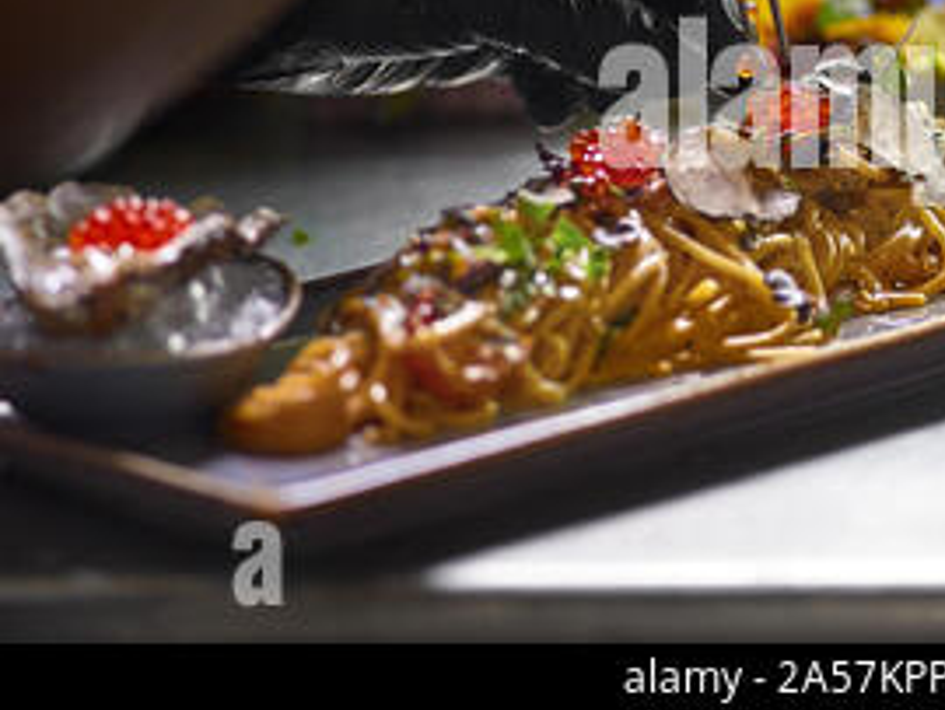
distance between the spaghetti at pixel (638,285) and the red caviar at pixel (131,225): 12.8 cm
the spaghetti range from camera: 85.8 cm
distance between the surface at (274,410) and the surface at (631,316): 10.4 cm
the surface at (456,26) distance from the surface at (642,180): 6.6 cm
